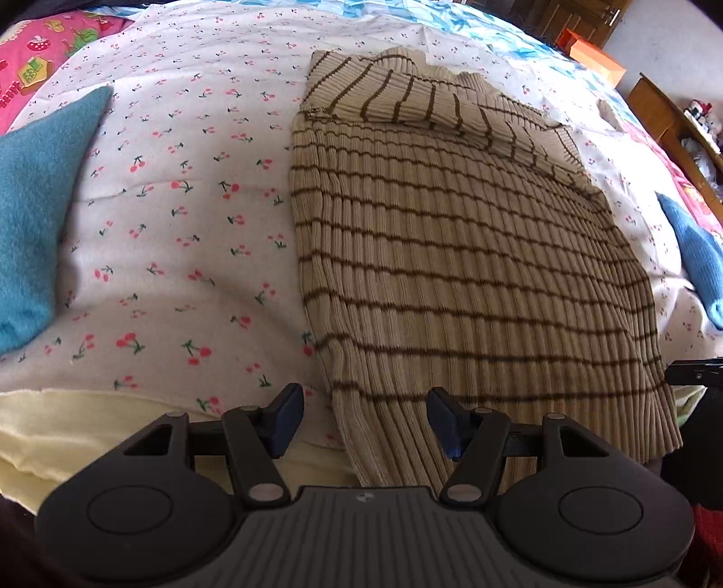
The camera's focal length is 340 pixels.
When the spot at pixel column 267, row 77 and the spot at pixel column 152, row 195 are compared by camera distance, the farther is the spot at pixel column 267, row 77.
The front-to-back separation from the spot at pixel column 359, row 419 back to the spot at pixel column 340, row 101 is 4.5 in.
Seen from the camera, the spot at pixel column 487, row 135 lies at a depth of 11.3 in.
The distance from the camera to the spot at pixel column 138, row 448 is 2.7 in.
The spot at pixel column 340, row 101 and the spot at pixel column 424, row 62 sit about 7.7 in from each other.
The estimated depth of the spot at pixel column 424, row 62 from the camera is 14.2 in.
The 3D distance between the spot at pixel column 359, row 419 and the spot at pixel column 152, row 195 comes to 7.9 in.
